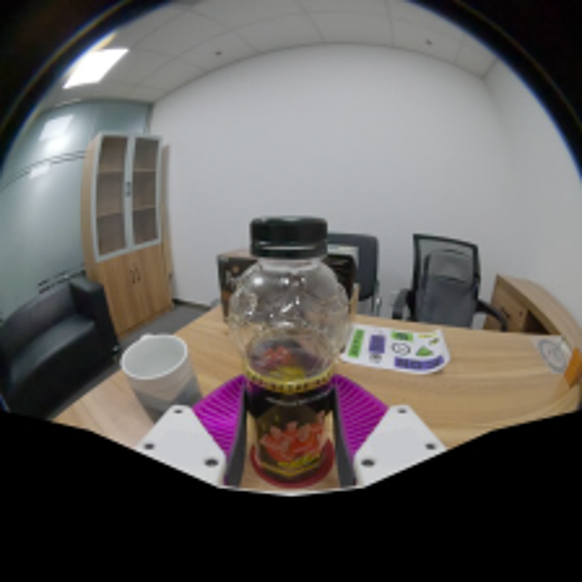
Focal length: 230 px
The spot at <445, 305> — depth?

Estimated at 891mm.

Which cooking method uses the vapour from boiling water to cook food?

Steaming

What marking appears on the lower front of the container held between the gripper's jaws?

A red floral-looking design on black

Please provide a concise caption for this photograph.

A robotic gripper at work in an office

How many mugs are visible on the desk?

There is one mug on the desk.

